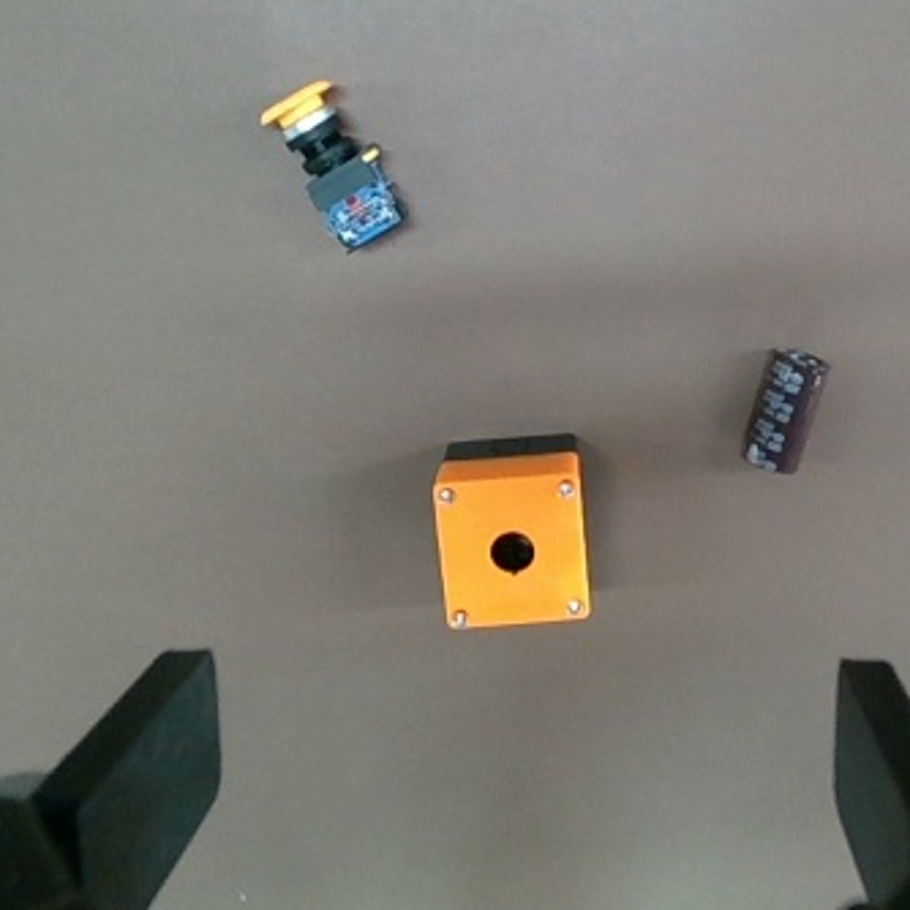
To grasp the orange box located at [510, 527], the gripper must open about 71 mm.
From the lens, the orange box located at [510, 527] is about 521 mm away.
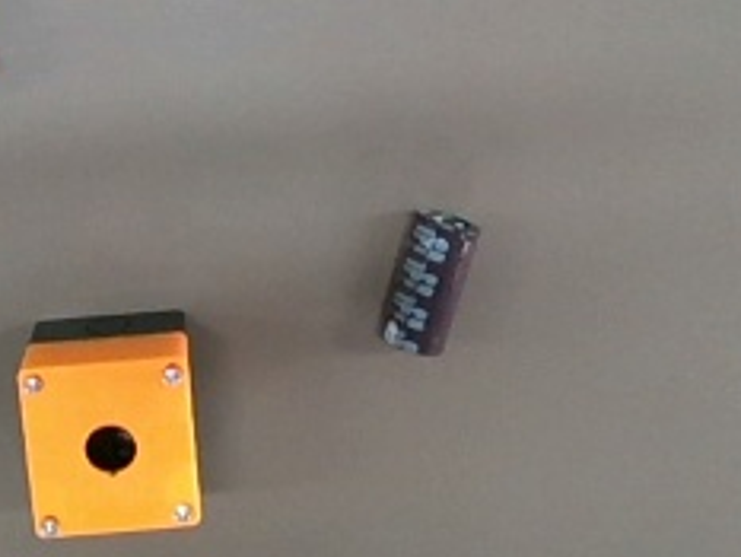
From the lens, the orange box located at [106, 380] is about 519 mm away.
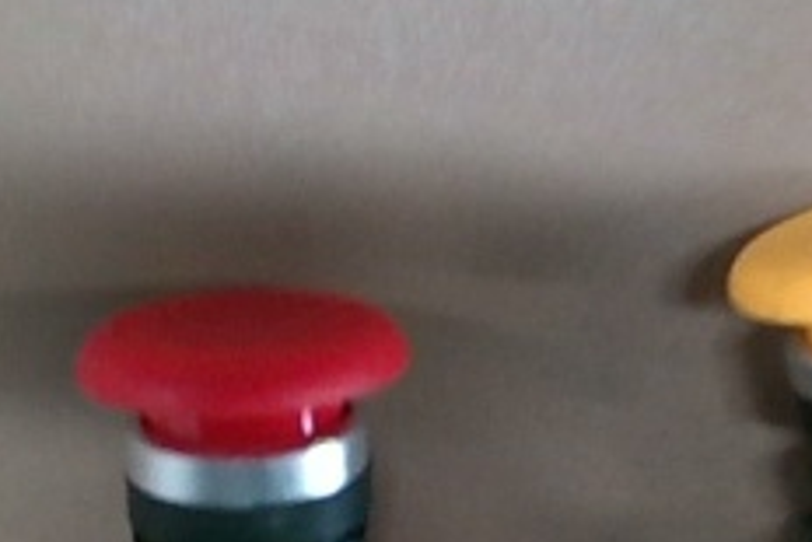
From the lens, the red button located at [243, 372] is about 154 mm away.
